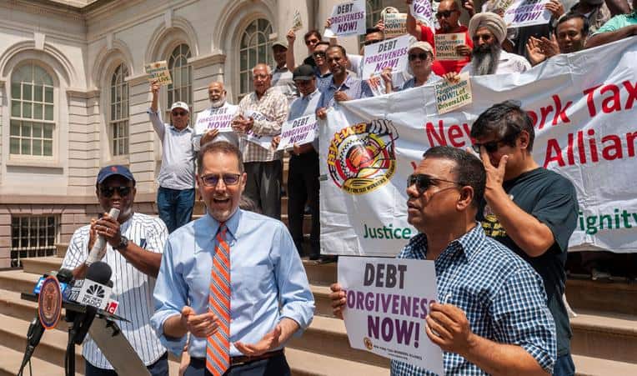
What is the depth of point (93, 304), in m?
2.250
